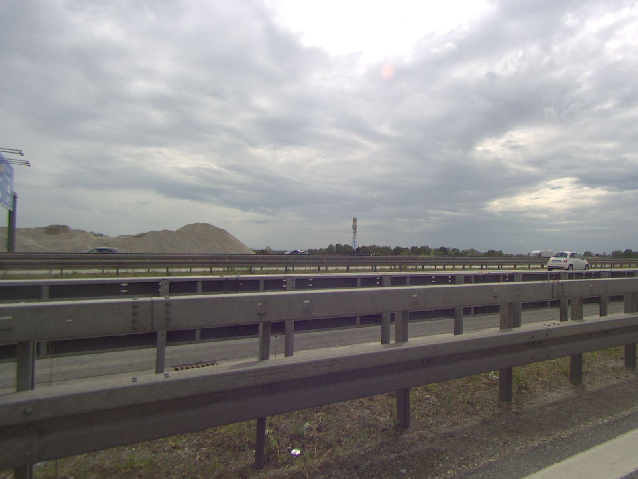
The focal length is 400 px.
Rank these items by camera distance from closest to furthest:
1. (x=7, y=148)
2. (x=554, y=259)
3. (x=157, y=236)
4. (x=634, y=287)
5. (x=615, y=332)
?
(x=615, y=332) < (x=634, y=287) < (x=554, y=259) < (x=7, y=148) < (x=157, y=236)

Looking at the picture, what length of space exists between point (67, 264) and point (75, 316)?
1045 cm

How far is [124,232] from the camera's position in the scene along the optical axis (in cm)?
7836

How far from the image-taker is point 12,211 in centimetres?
4439

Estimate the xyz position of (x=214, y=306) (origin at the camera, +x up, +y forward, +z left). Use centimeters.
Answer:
(-148, 928, 239)

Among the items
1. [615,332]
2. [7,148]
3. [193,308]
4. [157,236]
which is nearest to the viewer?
[615,332]

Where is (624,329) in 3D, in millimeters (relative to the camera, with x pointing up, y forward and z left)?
(-1025, 4476, -3630)

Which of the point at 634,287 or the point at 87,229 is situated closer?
the point at 634,287

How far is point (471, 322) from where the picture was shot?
310 inches

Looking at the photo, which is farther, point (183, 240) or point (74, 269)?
point (183, 240)

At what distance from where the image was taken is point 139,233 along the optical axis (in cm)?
7807

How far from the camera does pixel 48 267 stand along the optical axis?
18621 mm

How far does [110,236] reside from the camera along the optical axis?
244ft

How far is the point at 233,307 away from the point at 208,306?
0.60 metres

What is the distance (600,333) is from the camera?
415 cm

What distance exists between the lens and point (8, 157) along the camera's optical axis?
3866 cm

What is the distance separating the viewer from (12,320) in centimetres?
745

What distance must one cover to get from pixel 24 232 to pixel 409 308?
287 feet

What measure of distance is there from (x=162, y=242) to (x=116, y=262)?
6190 centimetres

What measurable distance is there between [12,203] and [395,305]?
53.1 metres

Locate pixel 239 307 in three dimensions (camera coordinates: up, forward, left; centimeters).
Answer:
(-149, 914, 180)

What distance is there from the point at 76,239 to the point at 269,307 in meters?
74.0

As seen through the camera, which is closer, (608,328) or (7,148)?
(608,328)
